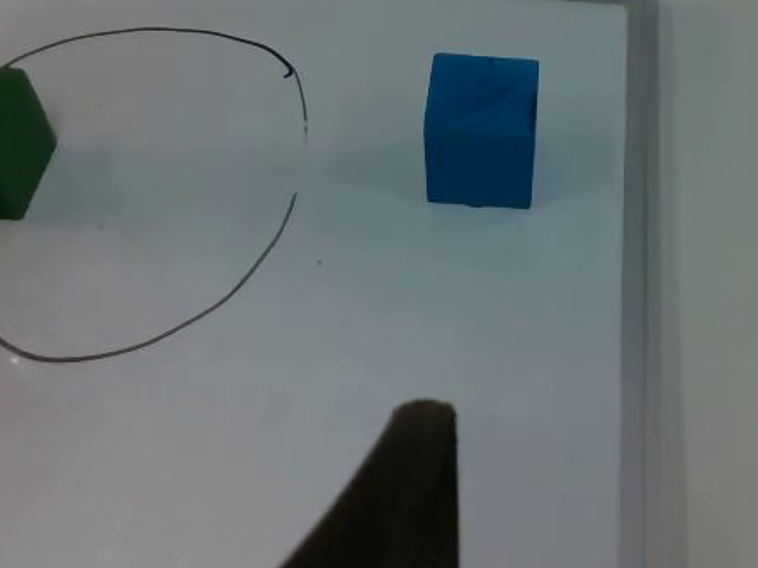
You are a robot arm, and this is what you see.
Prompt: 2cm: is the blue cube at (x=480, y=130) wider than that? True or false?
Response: True.

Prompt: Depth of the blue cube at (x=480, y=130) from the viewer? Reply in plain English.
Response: Approximately 44.3cm.

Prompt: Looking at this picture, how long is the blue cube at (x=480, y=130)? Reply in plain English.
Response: Somewhere around 6.8cm.

